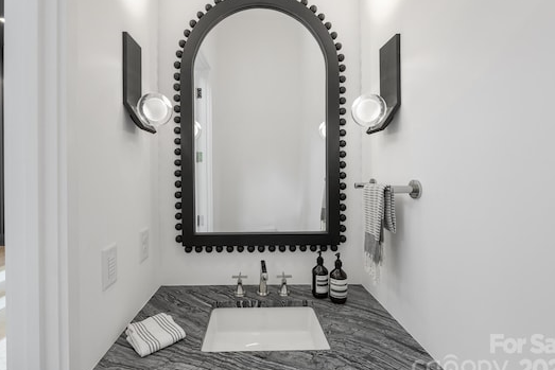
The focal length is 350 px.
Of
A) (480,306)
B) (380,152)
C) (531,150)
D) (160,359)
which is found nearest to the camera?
(531,150)

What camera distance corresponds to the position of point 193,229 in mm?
1468

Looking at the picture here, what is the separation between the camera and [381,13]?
1.28 m

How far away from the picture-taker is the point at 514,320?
672 mm

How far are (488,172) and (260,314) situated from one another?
983 millimetres

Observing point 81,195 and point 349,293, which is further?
point 349,293

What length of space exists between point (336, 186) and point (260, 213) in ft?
1.14

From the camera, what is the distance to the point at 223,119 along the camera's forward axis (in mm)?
1469

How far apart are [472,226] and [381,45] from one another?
793 mm

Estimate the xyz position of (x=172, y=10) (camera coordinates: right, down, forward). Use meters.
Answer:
(-0.46, -0.76, 1.45)

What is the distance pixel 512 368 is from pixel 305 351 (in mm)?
506

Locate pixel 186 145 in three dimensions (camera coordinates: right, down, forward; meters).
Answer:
(-0.39, -0.17, 1.44)

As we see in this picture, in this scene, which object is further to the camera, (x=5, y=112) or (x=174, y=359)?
(x=174, y=359)

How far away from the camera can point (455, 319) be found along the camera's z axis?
33.5 inches

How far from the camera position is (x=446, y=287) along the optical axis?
890 millimetres

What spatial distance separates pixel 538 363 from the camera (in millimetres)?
620

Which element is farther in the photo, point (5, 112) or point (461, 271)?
point (461, 271)

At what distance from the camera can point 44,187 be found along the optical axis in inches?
27.9

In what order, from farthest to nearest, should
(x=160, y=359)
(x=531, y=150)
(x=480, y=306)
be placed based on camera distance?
(x=160, y=359)
(x=480, y=306)
(x=531, y=150)

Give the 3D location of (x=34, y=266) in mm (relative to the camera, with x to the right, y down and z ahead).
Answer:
(-506, 169, 703)

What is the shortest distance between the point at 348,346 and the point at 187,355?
46cm

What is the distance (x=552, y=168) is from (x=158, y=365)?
973 millimetres

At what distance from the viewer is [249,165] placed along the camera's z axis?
58.7 inches
